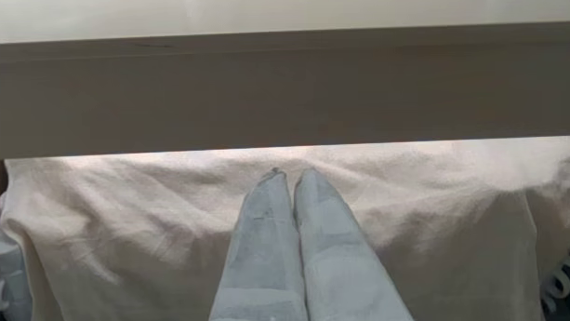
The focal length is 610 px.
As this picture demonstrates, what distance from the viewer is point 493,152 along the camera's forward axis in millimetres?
770

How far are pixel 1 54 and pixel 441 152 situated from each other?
532mm

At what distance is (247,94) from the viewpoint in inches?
17.92

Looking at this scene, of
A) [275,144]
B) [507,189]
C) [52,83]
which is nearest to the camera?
[52,83]

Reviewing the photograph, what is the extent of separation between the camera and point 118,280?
724 millimetres

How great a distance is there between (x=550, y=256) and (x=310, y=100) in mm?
452

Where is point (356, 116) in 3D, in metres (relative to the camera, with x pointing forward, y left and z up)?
(0.477, -0.054, 0.032)

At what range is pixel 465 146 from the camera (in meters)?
0.772

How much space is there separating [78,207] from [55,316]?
14.2cm

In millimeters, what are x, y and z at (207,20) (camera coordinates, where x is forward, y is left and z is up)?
(440, 56, 98)

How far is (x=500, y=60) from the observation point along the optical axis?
45.5cm

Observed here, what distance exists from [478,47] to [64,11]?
0.304 meters

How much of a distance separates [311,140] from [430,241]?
0.987ft

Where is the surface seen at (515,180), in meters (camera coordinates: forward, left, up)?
(0.734, -0.271, -0.025)

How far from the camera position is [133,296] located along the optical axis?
0.732 meters

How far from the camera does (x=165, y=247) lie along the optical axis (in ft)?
2.380

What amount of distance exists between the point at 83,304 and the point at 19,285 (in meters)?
0.081

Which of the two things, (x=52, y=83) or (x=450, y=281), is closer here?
(x=52, y=83)

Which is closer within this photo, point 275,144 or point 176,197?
point 275,144

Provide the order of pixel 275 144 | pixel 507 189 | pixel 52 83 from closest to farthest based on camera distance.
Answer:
1. pixel 52 83
2. pixel 275 144
3. pixel 507 189

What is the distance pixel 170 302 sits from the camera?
0.741 m

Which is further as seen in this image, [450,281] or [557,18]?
[450,281]

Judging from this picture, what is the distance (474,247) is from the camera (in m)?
0.725
